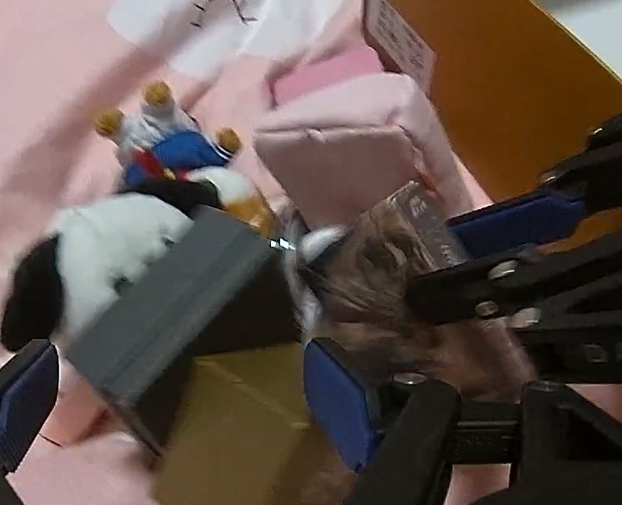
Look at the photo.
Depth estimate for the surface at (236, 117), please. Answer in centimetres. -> 38.7
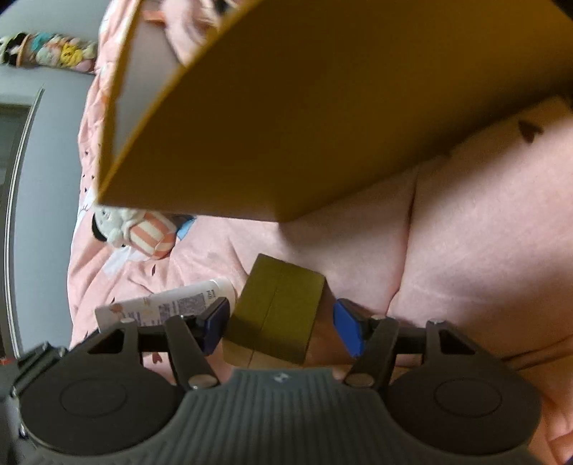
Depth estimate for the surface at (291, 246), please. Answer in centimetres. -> 16.8
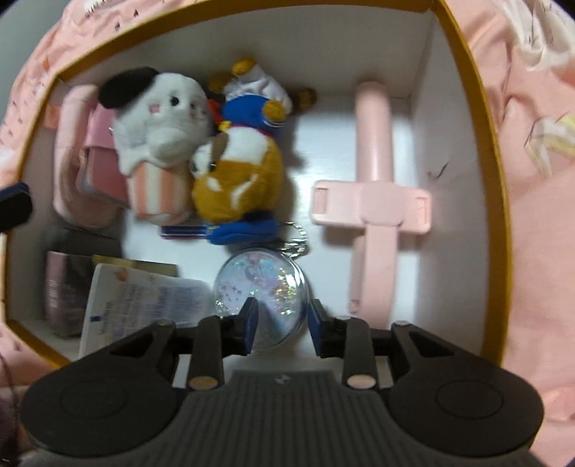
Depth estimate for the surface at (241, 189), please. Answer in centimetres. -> 14.8
